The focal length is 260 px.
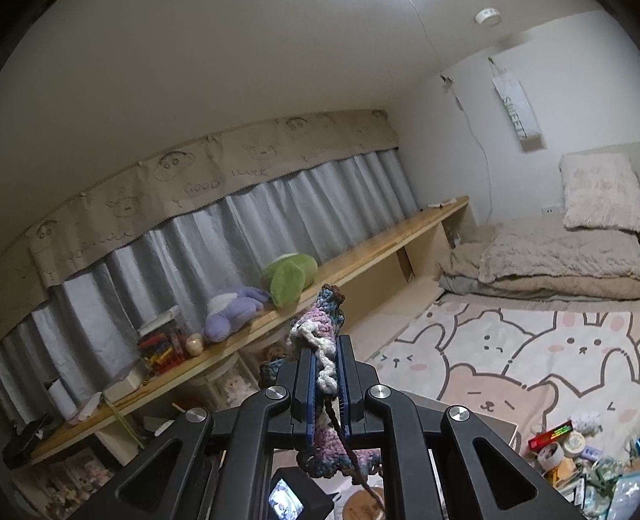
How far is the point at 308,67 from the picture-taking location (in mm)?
677

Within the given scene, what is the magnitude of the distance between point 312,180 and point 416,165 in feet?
2.14

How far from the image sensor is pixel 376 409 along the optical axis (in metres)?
0.07

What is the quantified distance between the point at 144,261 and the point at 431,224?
1069mm

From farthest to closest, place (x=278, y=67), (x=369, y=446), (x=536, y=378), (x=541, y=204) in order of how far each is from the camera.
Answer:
(x=541, y=204) → (x=278, y=67) → (x=536, y=378) → (x=369, y=446)

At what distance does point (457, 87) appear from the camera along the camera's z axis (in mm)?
889

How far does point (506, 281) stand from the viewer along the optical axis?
0.71 metres

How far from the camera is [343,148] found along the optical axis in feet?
3.76

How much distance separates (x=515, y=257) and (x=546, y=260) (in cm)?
11.8

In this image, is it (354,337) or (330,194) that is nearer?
(354,337)

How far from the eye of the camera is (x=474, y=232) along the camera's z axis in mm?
1098

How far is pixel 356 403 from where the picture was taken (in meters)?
0.07

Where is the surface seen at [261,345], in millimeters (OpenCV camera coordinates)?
(-160, 230, 663)

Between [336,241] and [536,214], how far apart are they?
3.154 feet

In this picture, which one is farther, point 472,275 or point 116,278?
point 472,275

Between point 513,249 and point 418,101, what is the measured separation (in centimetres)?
90.2

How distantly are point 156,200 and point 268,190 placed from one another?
1.402 ft

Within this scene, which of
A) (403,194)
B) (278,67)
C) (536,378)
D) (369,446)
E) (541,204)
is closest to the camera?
(369,446)

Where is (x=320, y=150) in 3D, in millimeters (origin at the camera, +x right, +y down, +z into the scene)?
(-2, -492, 1079)

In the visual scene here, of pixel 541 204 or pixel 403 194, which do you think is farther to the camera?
pixel 403 194

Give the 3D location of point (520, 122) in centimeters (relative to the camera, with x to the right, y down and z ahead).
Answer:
(78.6, -56.9, 67.9)

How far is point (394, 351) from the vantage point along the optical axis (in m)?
0.74

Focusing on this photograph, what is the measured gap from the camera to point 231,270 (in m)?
0.88
